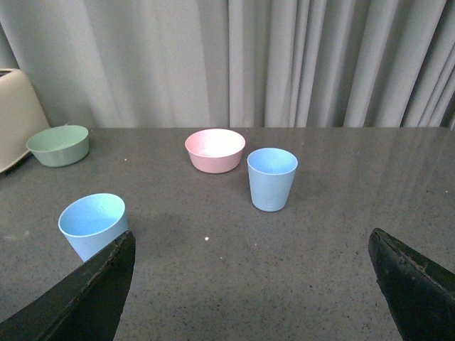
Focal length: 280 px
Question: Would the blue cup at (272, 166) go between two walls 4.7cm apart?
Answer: No

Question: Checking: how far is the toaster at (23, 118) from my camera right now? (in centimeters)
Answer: Approx. 61.9cm

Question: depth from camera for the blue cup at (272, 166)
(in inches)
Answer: Approx. 18.8in

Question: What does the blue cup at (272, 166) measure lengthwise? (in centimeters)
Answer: Approx. 10.4cm

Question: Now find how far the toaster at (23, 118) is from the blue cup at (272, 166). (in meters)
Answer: Approx. 0.557m

